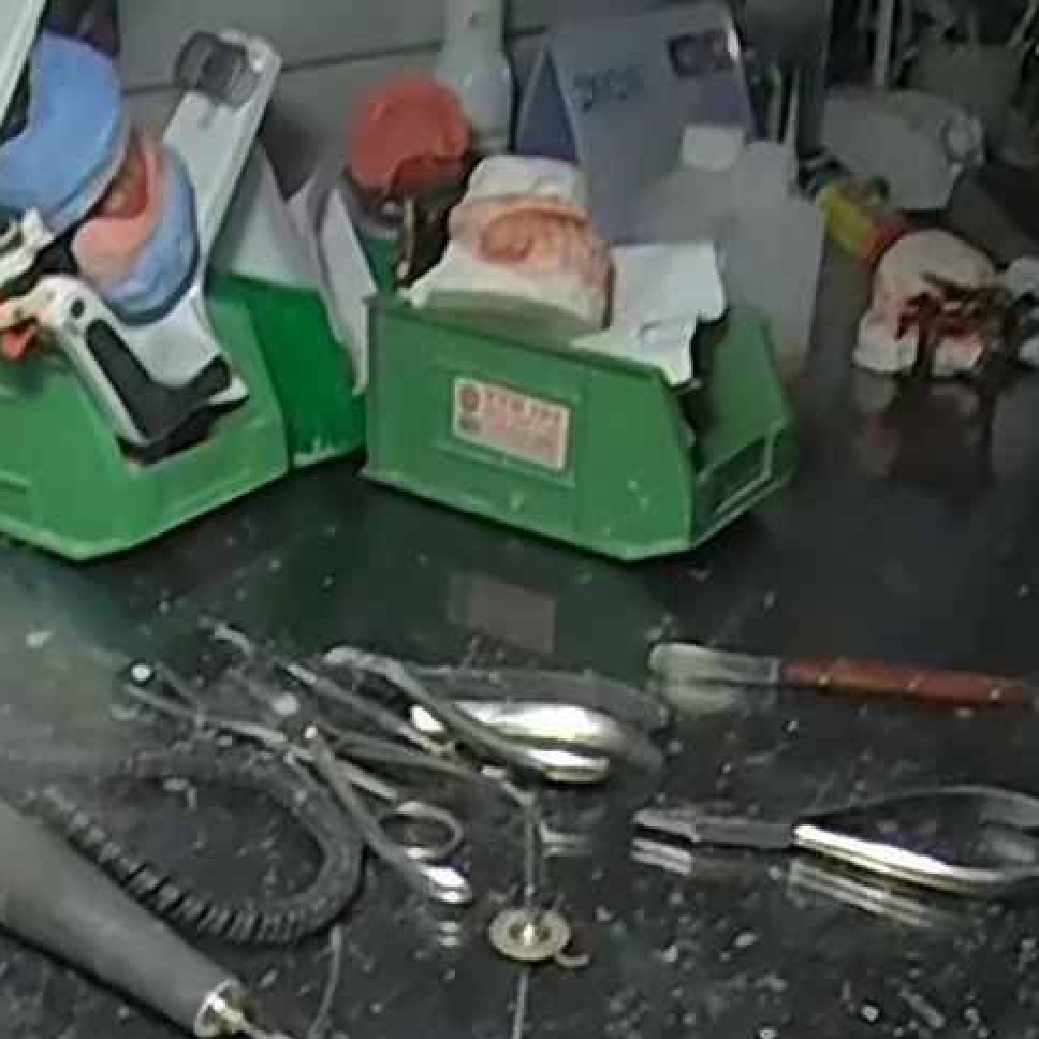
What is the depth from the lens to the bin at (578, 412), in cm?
69.7
